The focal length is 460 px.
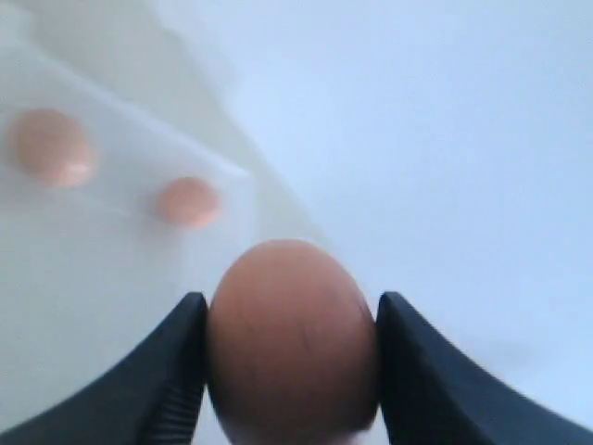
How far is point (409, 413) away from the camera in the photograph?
0.091 metres

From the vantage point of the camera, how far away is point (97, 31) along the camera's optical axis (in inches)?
17.06

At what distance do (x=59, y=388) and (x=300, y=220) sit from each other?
0.326 meters

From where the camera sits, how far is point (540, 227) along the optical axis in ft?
1.552

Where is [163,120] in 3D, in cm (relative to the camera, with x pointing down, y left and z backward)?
(-8.5, 13.5, -46.8)

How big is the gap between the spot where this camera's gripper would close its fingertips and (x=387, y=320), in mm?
27

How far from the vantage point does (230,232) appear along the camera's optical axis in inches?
19.27

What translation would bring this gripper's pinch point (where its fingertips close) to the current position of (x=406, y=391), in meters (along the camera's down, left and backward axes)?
(0.006, -0.023, 0.027)

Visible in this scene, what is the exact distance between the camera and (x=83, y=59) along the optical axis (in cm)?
40.7

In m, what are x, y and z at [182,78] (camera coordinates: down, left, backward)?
(-0.139, 0.125, -0.508)

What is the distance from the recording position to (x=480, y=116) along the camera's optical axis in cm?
44.0

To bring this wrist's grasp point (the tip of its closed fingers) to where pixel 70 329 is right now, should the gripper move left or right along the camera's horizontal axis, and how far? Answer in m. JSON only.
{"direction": "left", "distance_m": 0.152}

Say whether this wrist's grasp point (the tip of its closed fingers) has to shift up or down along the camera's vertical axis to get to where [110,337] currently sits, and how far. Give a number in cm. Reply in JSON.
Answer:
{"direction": "down", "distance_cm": 6.6}

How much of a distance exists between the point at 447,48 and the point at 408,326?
1.263 feet

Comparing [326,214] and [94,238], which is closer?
[94,238]

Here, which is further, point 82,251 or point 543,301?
point 543,301

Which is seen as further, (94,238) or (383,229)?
(383,229)

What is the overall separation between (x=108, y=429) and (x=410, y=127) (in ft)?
1.463

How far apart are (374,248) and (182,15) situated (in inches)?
13.24

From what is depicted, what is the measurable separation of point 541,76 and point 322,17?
20.6cm

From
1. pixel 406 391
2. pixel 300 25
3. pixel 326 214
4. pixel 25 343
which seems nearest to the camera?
pixel 406 391

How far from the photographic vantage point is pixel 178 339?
0.091 metres

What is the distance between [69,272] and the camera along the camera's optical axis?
1.074 ft

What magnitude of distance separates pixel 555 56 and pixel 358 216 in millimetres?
249

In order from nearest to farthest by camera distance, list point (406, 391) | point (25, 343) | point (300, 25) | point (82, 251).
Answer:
point (406, 391) < point (25, 343) < point (82, 251) < point (300, 25)

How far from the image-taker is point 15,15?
0.360m

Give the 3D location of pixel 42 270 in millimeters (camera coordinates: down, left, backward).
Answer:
(45, 171, -312)
